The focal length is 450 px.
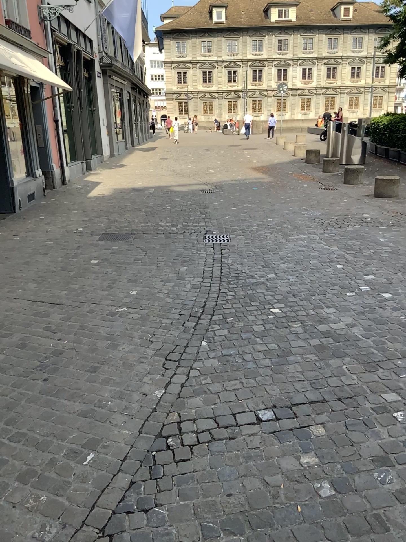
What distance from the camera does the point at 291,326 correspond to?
143 inches

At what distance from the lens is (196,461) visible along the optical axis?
2.18 meters

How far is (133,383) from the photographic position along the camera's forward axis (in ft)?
9.52

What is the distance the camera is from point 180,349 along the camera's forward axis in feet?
11.0

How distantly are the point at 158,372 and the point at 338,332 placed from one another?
4.65ft

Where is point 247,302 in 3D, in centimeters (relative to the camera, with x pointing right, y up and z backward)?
(42, -35, -415)

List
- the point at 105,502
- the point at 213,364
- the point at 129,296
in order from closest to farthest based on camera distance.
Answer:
the point at 105,502 → the point at 213,364 → the point at 129,296

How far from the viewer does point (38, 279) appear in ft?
16.0

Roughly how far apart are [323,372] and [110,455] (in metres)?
1.43

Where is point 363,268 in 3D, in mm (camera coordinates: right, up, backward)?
(1743, -41, -4859)

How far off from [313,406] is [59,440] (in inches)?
55.2

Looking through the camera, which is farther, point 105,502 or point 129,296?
point 129,296

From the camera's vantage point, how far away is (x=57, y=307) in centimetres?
411

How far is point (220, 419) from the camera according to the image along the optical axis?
2.51m

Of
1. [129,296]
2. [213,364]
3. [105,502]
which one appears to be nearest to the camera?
[105,502]

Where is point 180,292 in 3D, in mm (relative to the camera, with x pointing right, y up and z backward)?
(-223, -270, -4484)

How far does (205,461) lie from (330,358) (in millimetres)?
1292

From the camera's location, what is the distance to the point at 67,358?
3.20 m

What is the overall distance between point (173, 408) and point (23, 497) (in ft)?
2.99

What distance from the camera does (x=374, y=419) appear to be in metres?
2.40

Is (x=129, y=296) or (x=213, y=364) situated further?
(x=129, y=296)

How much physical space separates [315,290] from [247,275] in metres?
0.81
